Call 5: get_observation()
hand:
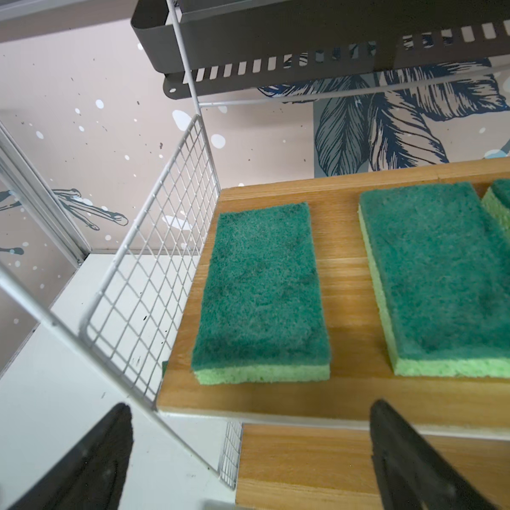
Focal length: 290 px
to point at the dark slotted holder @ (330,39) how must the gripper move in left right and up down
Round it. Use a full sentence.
To face the dark slotted holder @ (330,39) head-on, the hand should translate 6 centimetres to the right and 12 centimetres up.

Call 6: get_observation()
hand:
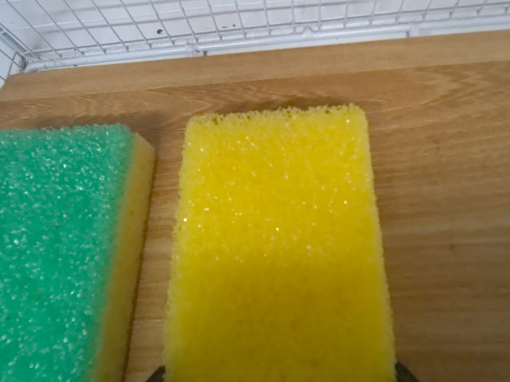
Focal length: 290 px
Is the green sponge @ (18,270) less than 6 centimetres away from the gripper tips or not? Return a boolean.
false

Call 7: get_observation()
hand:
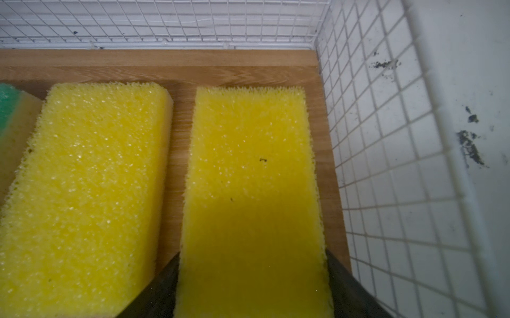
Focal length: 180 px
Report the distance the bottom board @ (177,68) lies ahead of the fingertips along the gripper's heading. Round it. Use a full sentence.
Along where the gripper points, the separation between its tips and the bottom board @ (177,68) is 9 centimetres.

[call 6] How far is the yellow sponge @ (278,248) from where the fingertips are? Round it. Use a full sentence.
The distance separating the yellow sponge @ (278,248) from the fingertips is 4 centimetres.

